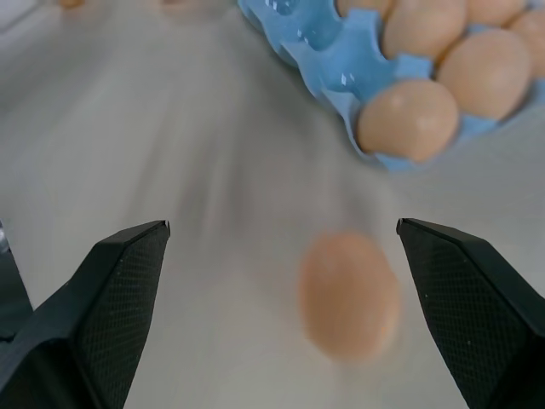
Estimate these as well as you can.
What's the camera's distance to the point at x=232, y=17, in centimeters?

Looks like 27 cm.

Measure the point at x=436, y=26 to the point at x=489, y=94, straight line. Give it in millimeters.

The distance is about 45 mm.

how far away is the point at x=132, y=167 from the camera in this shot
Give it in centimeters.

It's about 21 cm away.

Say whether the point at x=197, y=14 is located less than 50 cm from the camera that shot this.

yes

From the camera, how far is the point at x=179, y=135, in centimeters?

21 cm, roughly.

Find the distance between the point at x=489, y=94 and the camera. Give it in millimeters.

157 mm from the camera.

